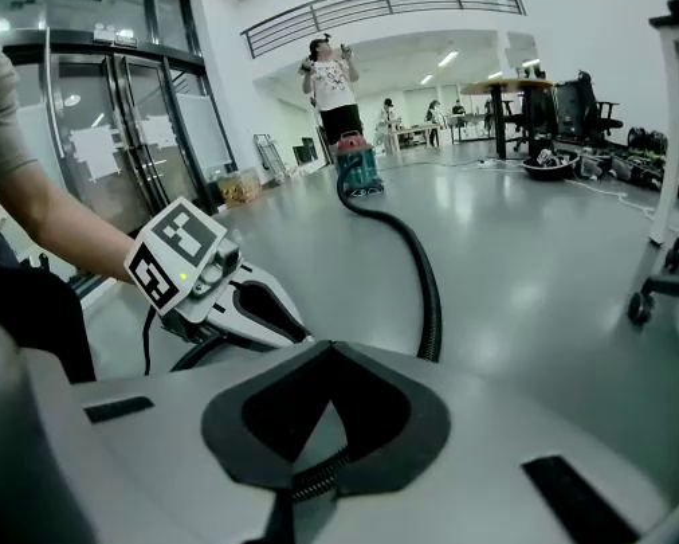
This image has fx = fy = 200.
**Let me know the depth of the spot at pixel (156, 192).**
1735 mm

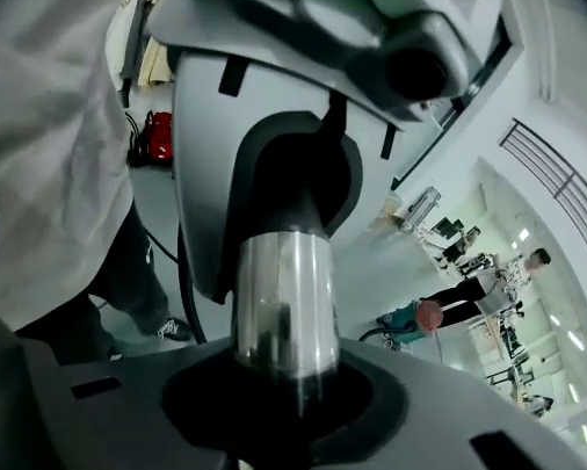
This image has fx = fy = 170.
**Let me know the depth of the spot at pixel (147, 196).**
1118 mm

